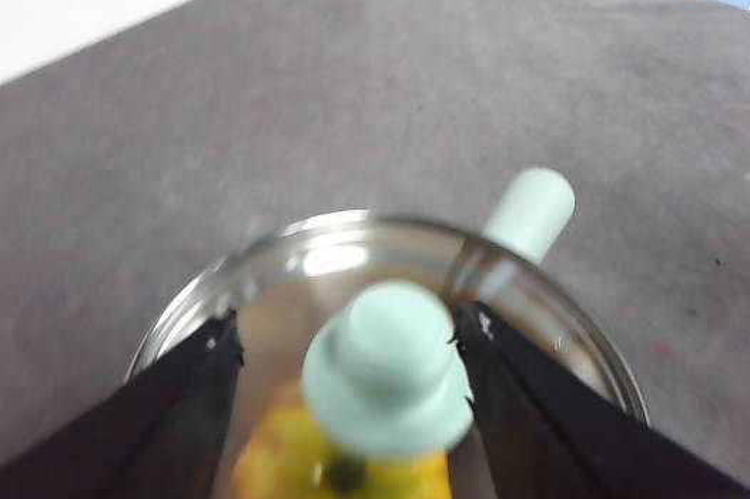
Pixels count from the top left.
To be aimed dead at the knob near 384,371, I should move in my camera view down.
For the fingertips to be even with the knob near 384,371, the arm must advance 3.1 centimetres.
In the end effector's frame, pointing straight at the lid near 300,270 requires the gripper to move down.
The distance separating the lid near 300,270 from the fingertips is 11.8 centimetres.
